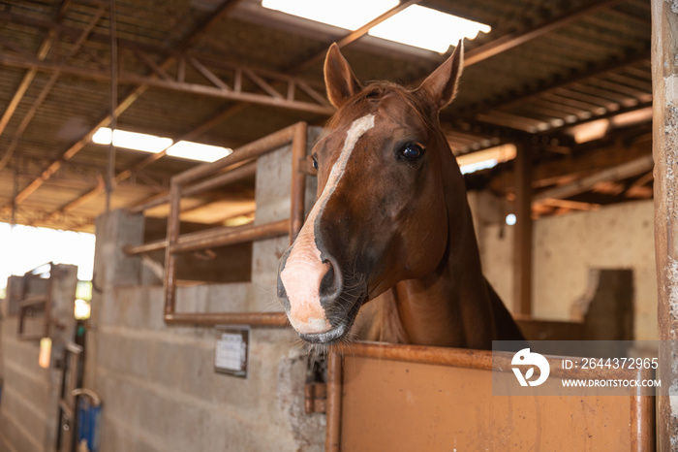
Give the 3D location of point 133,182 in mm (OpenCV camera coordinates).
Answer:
(-4609, -965, 13195)

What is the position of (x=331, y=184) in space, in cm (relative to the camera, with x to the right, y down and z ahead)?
(-2, -10, 150)

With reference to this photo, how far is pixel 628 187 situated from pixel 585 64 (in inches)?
158

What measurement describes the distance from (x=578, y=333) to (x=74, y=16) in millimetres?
6248

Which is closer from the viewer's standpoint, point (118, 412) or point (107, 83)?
point (118, 412)

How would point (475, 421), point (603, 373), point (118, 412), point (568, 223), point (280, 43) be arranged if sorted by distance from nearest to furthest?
point (603, 373) < point (475, 421) < point (118, 412) < point (280, 43) < point (568, 223)

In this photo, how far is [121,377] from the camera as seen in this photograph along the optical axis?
398cm

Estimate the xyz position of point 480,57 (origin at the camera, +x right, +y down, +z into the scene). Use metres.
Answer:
(1.57, -1.86, 6.51)

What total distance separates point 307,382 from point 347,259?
0.89 meters

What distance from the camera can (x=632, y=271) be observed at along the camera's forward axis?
332 inches

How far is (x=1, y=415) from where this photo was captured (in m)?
8.19

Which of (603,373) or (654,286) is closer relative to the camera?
(603,373)

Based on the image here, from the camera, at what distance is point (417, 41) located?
6379 millimetres

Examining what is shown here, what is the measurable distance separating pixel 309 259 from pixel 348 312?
17 centimetres

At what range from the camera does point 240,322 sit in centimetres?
239

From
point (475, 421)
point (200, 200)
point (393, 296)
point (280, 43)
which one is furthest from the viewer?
point (200, 200)

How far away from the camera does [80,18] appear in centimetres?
645

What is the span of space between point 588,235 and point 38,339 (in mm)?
7960

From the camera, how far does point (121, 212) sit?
4352 mm

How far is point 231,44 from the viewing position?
23.2 ft

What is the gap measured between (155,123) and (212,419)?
8196 mm

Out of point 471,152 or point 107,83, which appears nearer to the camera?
point 107,83

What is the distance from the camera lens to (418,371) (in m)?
1.68
